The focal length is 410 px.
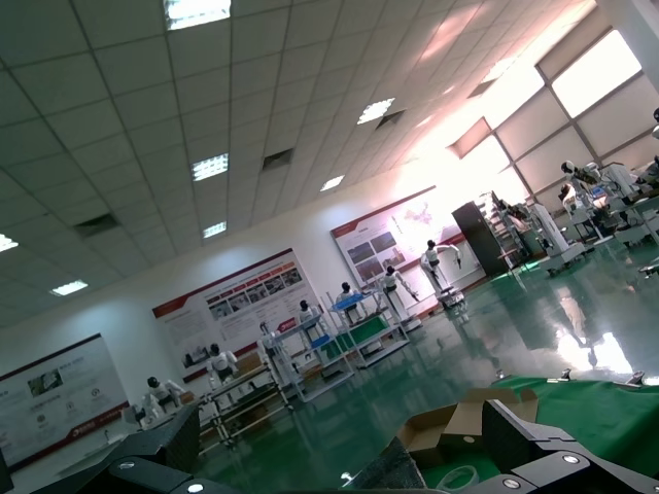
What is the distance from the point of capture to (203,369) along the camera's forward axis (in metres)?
7.488

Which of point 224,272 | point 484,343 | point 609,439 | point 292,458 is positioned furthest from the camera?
point 224,272

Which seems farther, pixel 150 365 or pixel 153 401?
pixel 150 365

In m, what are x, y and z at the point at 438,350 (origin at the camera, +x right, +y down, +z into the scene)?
(1.476, 1.395, 5.346)

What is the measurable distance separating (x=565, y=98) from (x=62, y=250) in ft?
29.488

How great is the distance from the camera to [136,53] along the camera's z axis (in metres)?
3.327

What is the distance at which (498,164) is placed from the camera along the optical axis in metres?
9.154

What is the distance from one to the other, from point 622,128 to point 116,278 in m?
9.573

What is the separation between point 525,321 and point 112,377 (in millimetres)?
6502

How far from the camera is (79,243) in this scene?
5.866 metres

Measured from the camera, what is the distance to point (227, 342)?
772.6 cm

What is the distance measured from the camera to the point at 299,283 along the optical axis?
27.626ft

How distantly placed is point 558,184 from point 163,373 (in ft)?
27.961

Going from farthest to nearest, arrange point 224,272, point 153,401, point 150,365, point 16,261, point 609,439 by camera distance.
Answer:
point 224,272
point 150,365
point 153,401
point 16,261
point 609,439

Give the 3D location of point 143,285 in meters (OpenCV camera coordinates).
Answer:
(-3.590, 0.791, 7.888)

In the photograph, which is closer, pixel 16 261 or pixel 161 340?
pixel 16 261

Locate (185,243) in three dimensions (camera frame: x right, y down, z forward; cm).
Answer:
(-273.5, -3.6, 783.3)

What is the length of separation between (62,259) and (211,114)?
3.530 meters

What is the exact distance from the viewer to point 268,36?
3.858m

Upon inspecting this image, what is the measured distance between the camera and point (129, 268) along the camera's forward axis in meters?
7.616

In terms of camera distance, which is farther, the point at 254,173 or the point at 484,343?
the point at 254,173

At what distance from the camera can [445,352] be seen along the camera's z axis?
507.9 centimetres

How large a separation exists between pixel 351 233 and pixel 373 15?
517.6 cm
